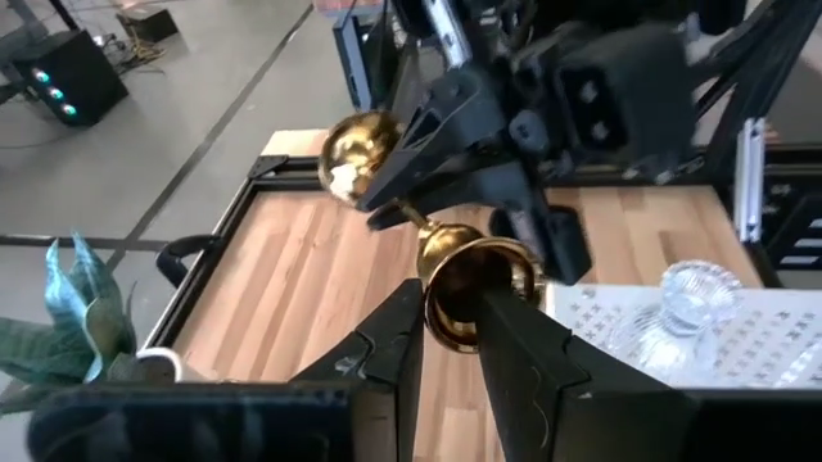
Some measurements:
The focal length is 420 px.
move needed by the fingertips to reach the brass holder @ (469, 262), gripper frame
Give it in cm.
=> right 0.5 centimetres; up 1.0 centimetres; forward 0.7 centimetres
